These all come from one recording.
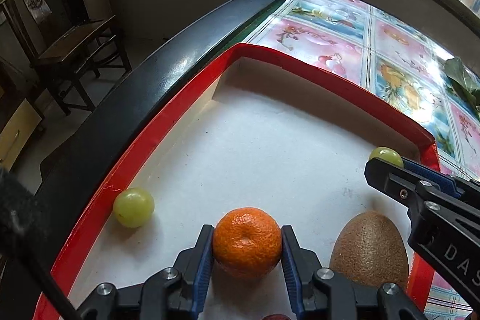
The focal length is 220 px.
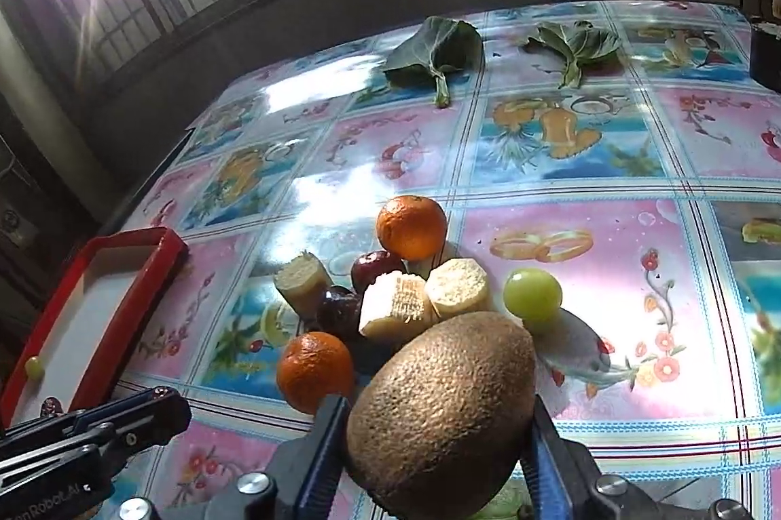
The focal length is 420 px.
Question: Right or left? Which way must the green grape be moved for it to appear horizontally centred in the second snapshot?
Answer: left

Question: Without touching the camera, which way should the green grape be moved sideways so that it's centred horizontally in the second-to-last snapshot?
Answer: right

